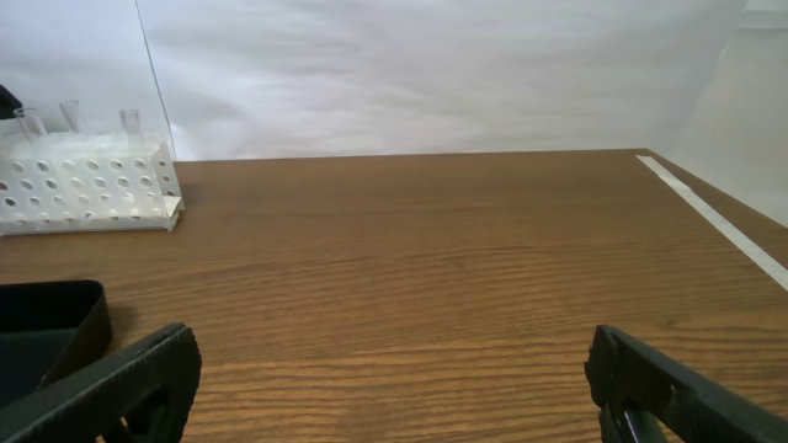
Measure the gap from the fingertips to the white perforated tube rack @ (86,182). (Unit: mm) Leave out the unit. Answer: 449
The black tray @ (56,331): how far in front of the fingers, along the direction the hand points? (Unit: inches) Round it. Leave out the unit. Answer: 5
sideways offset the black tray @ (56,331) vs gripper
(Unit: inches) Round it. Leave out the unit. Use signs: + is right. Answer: -11
